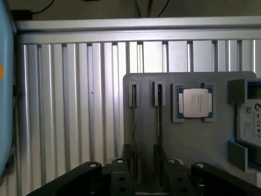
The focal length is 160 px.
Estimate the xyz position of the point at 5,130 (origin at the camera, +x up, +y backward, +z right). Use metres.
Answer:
(-0.042, -0.216, -0.169)

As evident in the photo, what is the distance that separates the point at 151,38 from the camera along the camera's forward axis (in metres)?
0.255

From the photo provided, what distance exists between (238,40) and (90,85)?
0.250 metres

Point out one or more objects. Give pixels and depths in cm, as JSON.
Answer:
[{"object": "ram", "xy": [134, 123], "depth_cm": 24.5}, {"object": "grey holder", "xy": [191, 139], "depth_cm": 24.7}]

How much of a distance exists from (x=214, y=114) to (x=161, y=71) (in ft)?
0.337

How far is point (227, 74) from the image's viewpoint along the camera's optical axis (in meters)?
0.247

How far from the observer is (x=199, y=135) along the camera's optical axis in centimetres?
24.7

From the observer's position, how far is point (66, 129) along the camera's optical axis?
25.8 cm

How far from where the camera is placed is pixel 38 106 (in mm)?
257

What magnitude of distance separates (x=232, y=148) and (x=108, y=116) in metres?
0.194

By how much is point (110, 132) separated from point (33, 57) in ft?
0.571

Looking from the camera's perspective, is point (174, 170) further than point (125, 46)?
No

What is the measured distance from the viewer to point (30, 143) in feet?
0.843

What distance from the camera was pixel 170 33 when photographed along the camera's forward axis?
0.255m

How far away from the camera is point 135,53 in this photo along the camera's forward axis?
10.10 inches

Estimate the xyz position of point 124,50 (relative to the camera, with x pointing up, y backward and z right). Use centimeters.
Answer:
(8.0, -25.7, -0.8)

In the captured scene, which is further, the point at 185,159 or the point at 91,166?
the point at 185,159

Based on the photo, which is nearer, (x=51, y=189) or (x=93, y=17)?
(x=51, y=189)
